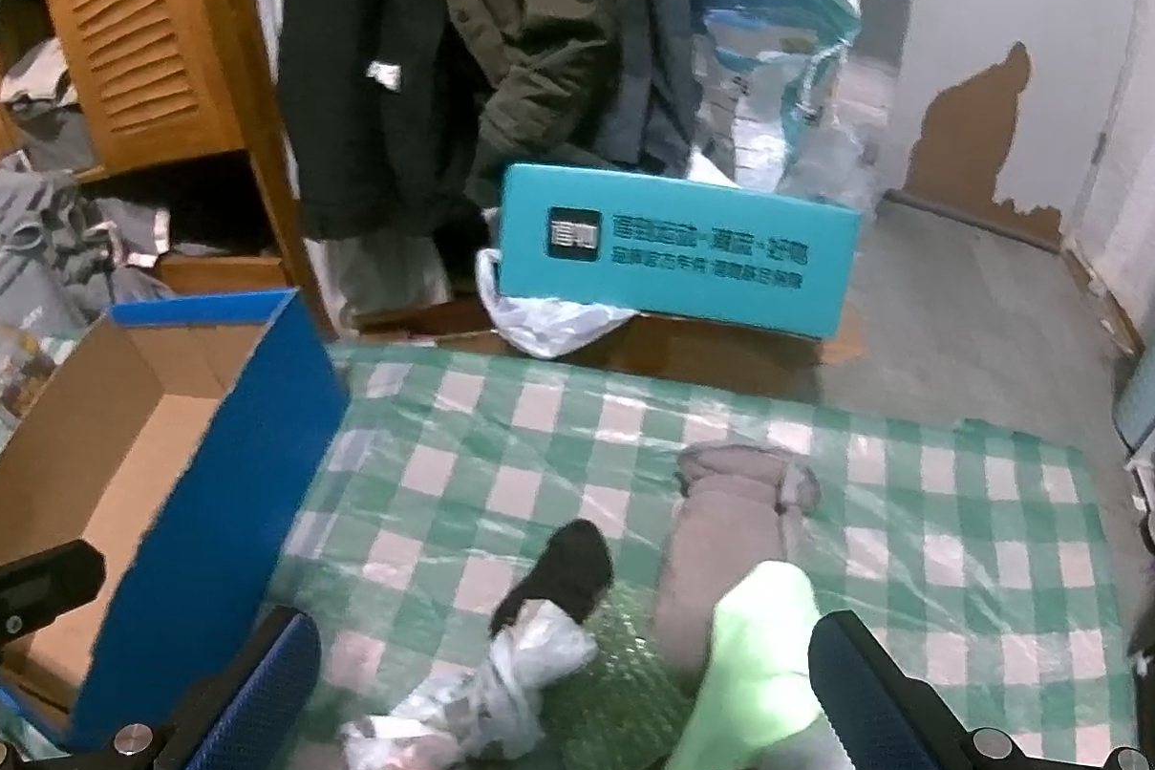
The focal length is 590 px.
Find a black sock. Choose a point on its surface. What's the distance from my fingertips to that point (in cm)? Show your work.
Where the fingertips would meet: pixel (570, 613), depth ≈ 12.9 cm
Black sock: pixel (571, 569), depth ≈ 29.5 cm
Ahead = object depth - fingertip depth = 29.5 - 12.9 = 16.6 cm
Right of the fingertips ≈ 0.2 cm
Down from the fingertips ≈ 2.4 cm
Total distance = √(ahead² + right² + down²) = √(16.6² + 0.2² + 2.4²) = 16.8 cm
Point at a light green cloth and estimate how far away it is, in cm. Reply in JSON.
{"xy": [758, 674], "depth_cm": 27.1}
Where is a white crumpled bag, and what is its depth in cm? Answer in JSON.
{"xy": [495, 698], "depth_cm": 26.8}
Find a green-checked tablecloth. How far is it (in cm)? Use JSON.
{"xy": [925, 502], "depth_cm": 36.1}
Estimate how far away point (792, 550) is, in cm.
31.2
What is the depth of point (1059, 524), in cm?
32.5
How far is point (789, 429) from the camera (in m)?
0.395
